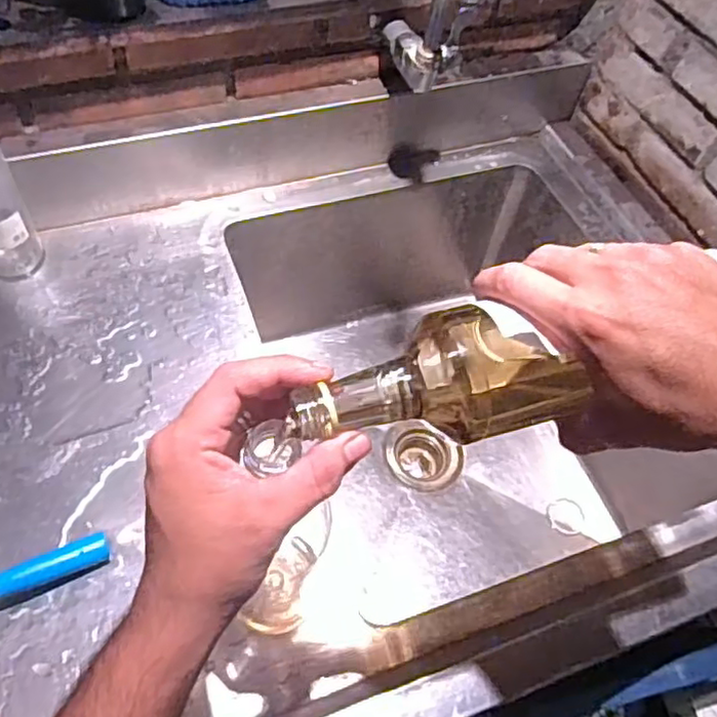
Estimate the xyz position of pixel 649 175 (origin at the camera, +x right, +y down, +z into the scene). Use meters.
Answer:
(0.382, -0.242, 0.873)

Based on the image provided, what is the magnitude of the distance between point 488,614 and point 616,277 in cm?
39.0

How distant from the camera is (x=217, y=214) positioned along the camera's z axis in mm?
821

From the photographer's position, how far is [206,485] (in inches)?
11.52

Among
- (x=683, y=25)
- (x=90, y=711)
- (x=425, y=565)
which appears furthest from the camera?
(x=425, y=565)

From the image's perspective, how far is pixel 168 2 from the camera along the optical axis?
2.102 ft

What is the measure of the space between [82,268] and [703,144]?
2.454ft

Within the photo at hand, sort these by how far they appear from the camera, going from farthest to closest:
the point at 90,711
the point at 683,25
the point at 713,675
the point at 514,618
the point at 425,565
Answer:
the point at 425,565 > the point at 683,25 > the point at 713,675 > the point at 514,618 > the point at 90,711

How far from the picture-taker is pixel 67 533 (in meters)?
0.596

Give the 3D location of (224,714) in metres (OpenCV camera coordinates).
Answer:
(-0.106, 0.278, 0.531)

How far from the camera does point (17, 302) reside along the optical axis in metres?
0.725

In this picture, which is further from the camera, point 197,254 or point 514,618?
point 197,254

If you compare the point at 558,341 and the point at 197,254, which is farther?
the point at 197,254

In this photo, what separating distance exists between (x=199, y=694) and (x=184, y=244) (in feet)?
1.595

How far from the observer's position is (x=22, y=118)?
0.696m

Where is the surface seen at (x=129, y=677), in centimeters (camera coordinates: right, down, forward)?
(-9.6, 13.2, 27.9)

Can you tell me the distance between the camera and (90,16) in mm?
635

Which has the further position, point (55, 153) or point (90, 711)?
point (55, 153)

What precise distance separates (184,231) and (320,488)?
0.579 metres

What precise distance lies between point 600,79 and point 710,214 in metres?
0.251

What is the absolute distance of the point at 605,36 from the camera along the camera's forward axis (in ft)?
2.846

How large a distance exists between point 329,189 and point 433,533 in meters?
0.498

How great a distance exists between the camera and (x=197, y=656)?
0.292 metres
